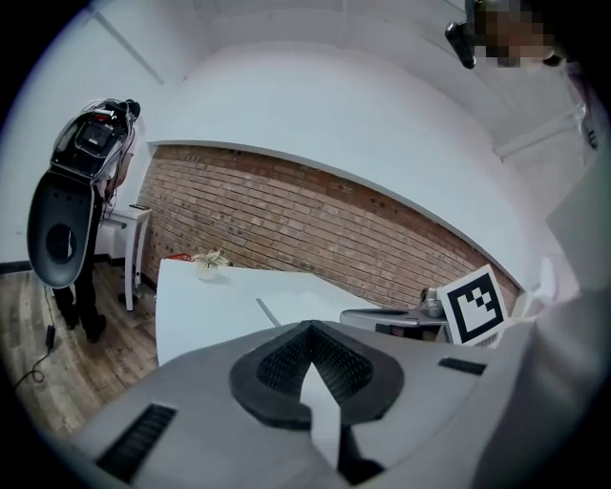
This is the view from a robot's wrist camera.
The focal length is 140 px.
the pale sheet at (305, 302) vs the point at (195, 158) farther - The point at (195, 158)
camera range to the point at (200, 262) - 32.5 centimeters
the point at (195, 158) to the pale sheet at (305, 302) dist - 147.3 centimeters
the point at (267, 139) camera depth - 81.7 centimeters
